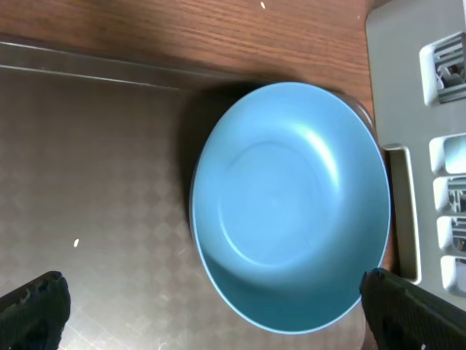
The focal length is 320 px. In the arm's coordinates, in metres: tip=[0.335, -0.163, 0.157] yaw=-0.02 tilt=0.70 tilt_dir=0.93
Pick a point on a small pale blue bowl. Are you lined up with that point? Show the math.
Small pale blue bowl: at (290, 208)
Going straight down, the gripper lands at: (116, 236)
Error right in the image ≈ 0.162 m
Error up in the image ≈ 0.022 m
Image right, in the arm's axes = (cos(yaw), sin(yaw)) = (cos(-0.02), sin(-0.02)) = (1.000, -0.020)
Image up, in the arm's axes = (-sin(yaw), cos(yaw)) = (0.020, 1.000)
Move = error right × image right + error up × image up = 0.162 × (1.000, -0.020) + 0.022 × (0.020, 1.000) = (0.162, 0.019) m
Goal = tip + move = (0.335, -0.163) + (0.162, 0.019) = (0.497, -0.144) m
Length of the move = √(0.162² + 0.019²) = 0.163 m
Lined up (within 0.02 m)? 0.163 ≥ 0.02, so no
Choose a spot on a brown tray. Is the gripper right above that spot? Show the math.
Brown tray: at (53, 136)
Going straight down, the gripper lands at: (116, 236)
Error right in the image ≈ -0.047 m
Error up in the image ≈ 0.073 m
Image right, in the arm's axes = (cos(yaw), sin(yaw)) = (cos(-0.02), sin(-0.02)) = (1.000, -0.020)
Image up, in the arm's axes = (-sin(yaw), cos(yaw)) = (0.020, 1.000)
Move = error right × image right + error up × image up = -0.047 × (1.000, -0.020) + 0.073 × (0.020, 1.000) = (-0.046, 0.074) m
Goal = tip + move = (0.335, -0.163) + (-0.046, 0.074) = (0.289, -0.089) m
Length of the move = √((-0.046)² + 0.074²) = 0.087 m
Lined up (within 0.02 m)? 0.087 ≥ 0.02, so no
